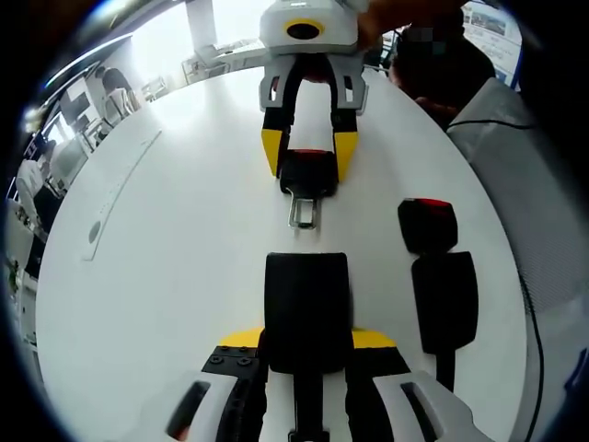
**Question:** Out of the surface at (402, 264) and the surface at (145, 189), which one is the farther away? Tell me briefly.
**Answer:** That would be the surface at (145, 189).

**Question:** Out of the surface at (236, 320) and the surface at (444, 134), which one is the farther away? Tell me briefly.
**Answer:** That would be the surface at (444, 134).

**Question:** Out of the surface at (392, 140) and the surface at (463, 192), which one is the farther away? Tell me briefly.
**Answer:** That would be the surface at (392, 140).

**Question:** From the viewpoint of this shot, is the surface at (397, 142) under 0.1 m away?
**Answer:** no

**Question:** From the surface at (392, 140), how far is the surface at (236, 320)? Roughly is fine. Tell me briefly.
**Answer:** That's roughly 0.27 m.

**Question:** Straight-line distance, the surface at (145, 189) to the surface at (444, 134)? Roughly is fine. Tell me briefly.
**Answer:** It comes to 0.48 m.

